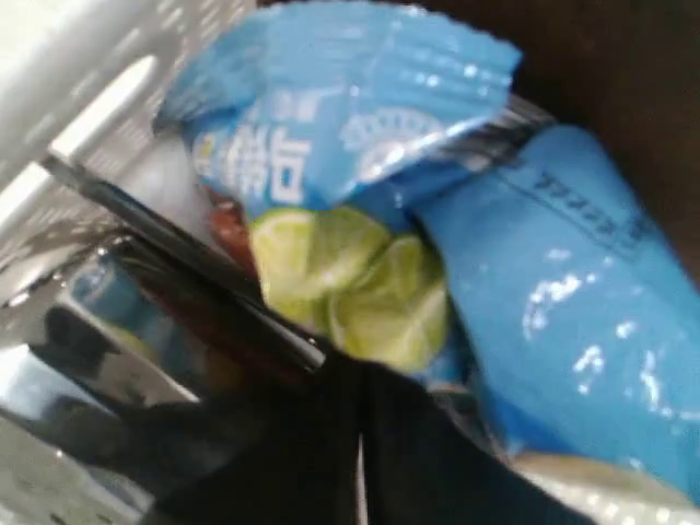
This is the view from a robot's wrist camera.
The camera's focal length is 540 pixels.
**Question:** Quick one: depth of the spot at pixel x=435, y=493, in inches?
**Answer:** The camera is 2.4 inches from the spot at pixel x=435, y=493.

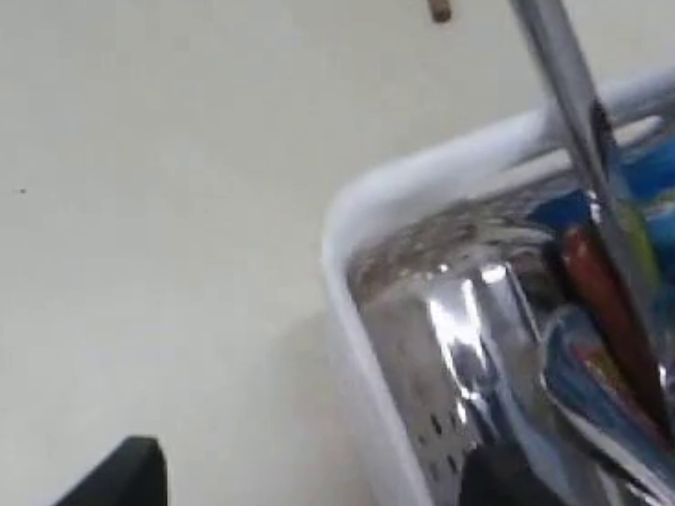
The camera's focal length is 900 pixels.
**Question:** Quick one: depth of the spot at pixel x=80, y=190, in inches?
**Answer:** The camera is 10.7 inches from the spot at pixel x=80, y=190.

